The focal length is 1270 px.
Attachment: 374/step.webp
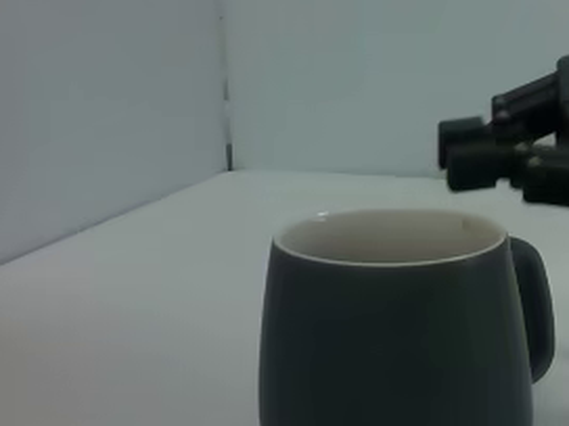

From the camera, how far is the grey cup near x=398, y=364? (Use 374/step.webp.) approx. 40.2 centimetres
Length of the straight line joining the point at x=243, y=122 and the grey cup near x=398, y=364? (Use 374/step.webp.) approx. 57.2 centimetres
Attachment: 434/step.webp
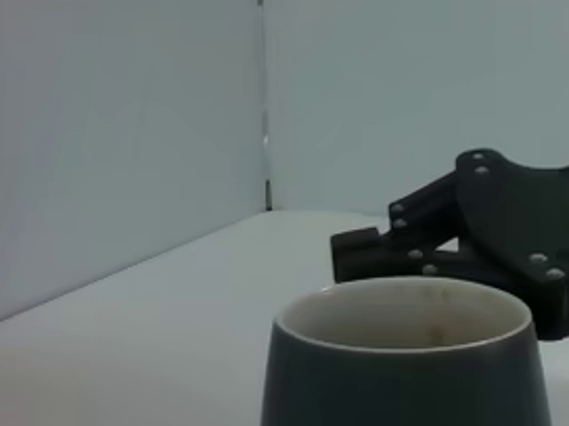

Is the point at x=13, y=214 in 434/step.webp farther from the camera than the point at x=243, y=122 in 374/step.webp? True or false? false
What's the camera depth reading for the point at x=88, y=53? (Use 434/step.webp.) approx. 76.2 centimetres
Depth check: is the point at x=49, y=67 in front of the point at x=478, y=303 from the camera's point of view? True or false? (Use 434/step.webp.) false
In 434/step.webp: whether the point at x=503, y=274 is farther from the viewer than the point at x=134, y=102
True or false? false
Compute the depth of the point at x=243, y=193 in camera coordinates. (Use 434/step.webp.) approx. 93.4 centimetres
